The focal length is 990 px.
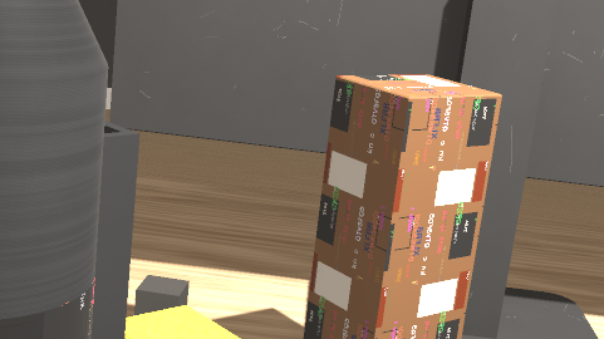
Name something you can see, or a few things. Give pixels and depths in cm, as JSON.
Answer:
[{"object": "box", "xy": [399, 236], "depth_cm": 53.6}, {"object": "monitor", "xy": [531, 4], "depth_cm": 65.7}]

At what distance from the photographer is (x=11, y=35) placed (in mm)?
300

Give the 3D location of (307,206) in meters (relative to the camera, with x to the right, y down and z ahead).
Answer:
(0.005, 0.039, 1.024)

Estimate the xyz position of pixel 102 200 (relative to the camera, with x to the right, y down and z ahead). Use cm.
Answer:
(-10.4, 1.6, 51.3)

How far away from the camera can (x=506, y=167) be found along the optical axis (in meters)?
0.685

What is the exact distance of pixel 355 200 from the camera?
1.801 feet

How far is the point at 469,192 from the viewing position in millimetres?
562

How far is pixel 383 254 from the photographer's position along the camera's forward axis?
53.4 centimetres

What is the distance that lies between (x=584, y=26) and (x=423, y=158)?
0.223 m

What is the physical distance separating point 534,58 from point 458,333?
7.83 inches

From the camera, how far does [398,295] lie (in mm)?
548

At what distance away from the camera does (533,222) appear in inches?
41.81

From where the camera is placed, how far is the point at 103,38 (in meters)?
0.860
